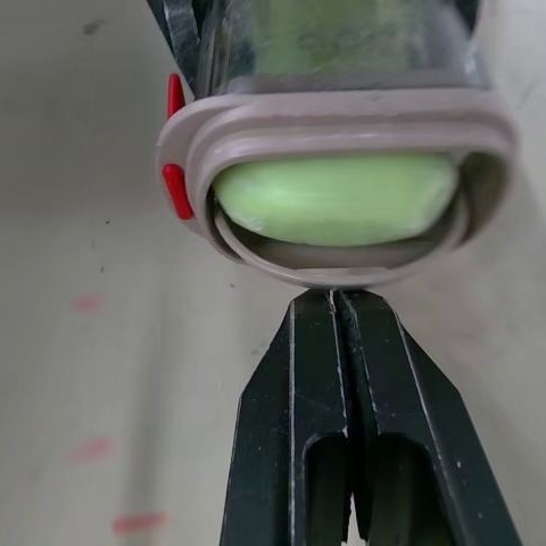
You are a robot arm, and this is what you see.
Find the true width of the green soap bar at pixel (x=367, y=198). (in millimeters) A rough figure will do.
15 mm.
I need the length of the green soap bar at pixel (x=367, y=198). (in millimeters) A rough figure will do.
39 mm.
